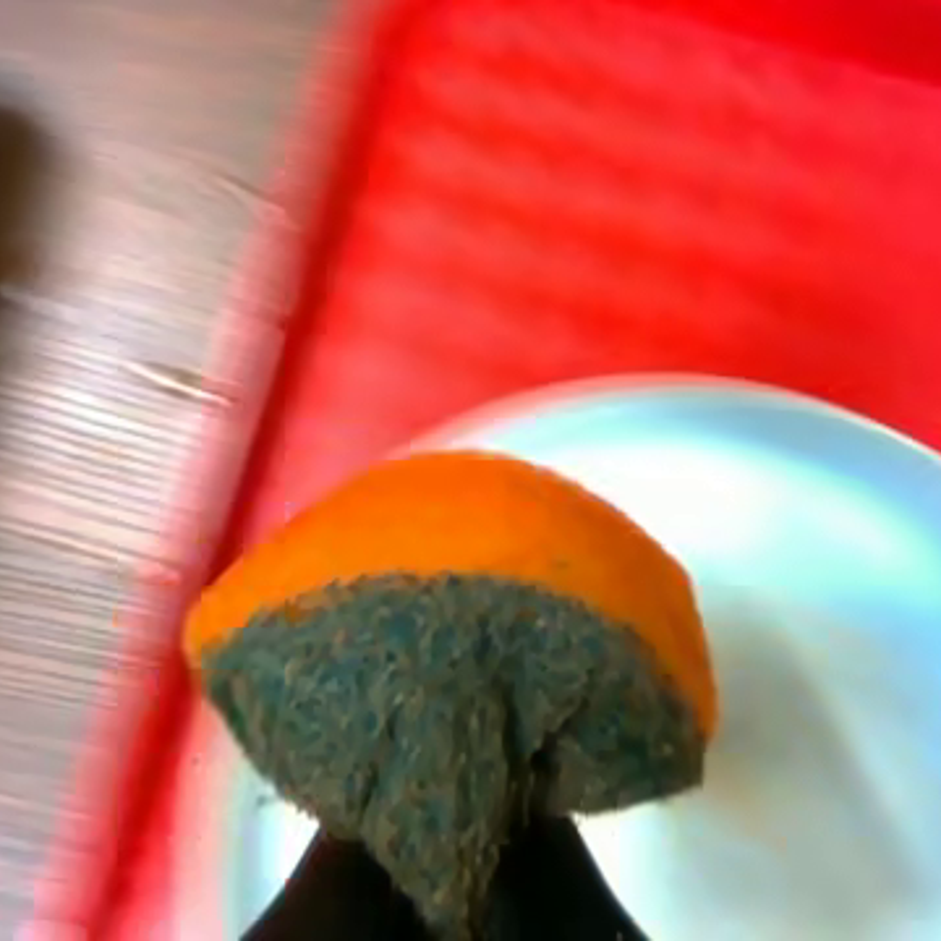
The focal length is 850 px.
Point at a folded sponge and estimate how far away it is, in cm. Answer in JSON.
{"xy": [453, 652], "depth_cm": 7.2}
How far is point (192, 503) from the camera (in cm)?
19.1
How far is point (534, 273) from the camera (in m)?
0.191
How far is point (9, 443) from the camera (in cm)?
19.5
